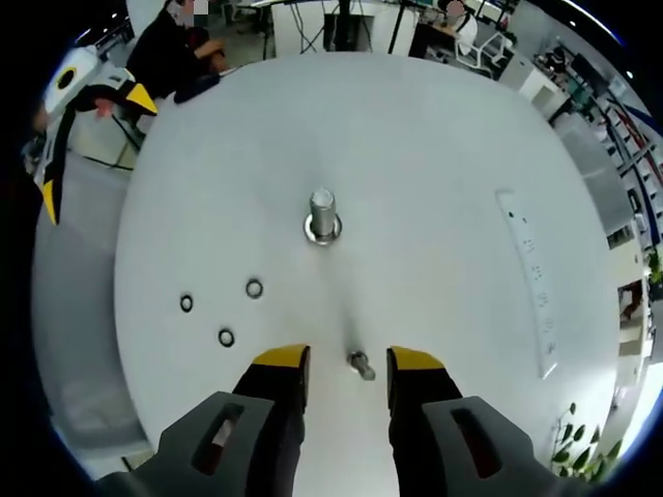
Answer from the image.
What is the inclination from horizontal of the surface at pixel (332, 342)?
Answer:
0°
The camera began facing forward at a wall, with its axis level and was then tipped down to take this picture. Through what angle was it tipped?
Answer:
72°
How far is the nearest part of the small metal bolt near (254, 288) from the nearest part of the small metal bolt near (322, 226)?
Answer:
62 mm
